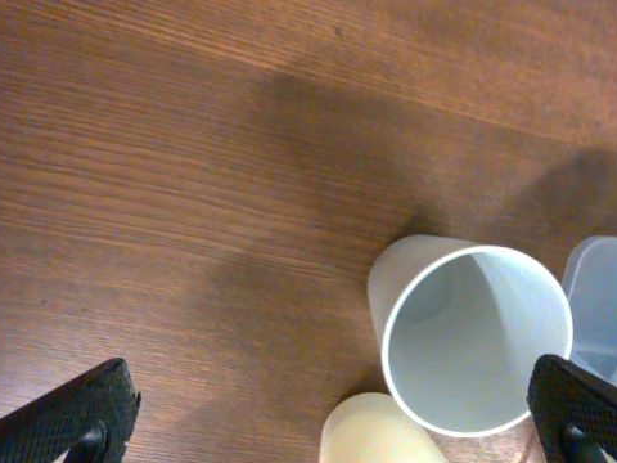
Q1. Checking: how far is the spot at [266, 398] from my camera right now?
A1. approximately 24.7 cm

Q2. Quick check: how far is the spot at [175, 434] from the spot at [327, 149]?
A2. approximately 18.6 cm

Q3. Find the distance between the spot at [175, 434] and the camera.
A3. approximately 24.8 cm

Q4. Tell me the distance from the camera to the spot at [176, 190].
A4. approximately 22.6 cm

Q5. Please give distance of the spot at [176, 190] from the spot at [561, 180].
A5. approximately 21.7 cm

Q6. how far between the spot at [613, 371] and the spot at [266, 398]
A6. approximately 21.4 cm

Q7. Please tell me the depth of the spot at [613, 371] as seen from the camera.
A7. approximately 24.4 cm

